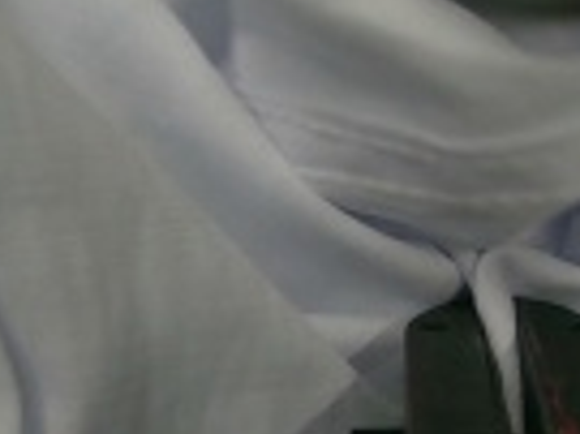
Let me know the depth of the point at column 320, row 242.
~0.121 metres
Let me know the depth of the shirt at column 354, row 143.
~0.124 metres
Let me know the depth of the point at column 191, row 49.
~0.123 metres
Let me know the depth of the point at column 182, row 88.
~0.122 metres
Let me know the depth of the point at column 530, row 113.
~0.121 metres
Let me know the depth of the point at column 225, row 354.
~0.118 metres
